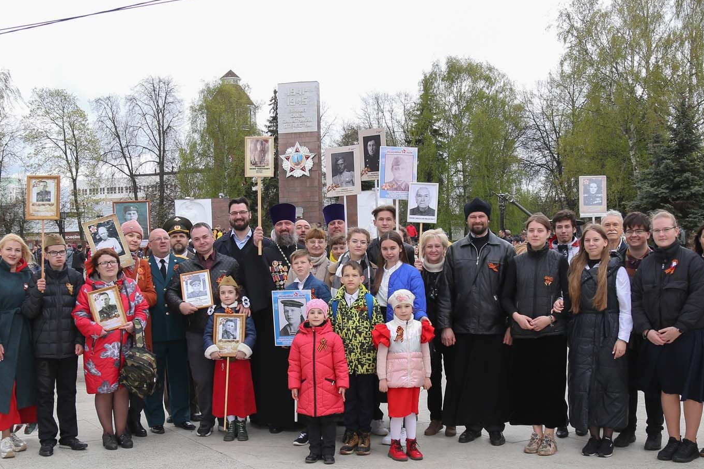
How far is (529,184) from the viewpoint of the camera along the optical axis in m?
52.2

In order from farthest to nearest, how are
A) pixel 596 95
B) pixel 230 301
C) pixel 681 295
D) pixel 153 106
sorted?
pixel 153 106
pixel 596 95
pixel 230 301
pixel 681 295

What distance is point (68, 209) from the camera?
51060 millimetres

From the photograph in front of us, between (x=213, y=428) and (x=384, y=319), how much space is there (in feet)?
7.40

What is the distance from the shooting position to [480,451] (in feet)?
21.0

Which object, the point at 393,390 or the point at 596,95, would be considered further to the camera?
the point at 596,95

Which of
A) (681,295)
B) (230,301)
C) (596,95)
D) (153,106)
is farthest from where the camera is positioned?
(153,106)

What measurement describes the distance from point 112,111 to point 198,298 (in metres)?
50.6

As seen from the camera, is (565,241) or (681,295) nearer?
(681,295)

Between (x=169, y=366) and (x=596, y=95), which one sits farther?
(x=596, y=95)

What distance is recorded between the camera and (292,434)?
7.24 metres

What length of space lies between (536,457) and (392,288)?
1876 millimetres

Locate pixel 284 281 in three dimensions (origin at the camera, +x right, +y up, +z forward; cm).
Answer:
(-66, -47, 741)

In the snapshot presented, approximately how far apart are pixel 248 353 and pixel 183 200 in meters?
21.8

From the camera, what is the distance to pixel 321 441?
20.4ft

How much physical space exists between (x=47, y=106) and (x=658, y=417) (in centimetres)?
4788

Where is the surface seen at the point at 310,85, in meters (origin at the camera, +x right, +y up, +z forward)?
(-1.44, 5.19, 26.08)

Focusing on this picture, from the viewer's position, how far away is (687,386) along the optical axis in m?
5.83

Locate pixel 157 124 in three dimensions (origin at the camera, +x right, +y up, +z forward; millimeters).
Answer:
(-14229, 8052, 55459)

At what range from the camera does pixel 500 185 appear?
45.8 m

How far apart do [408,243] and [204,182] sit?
143 ft

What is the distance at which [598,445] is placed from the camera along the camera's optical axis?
621 centimetres

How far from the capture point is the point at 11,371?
6.48 metres
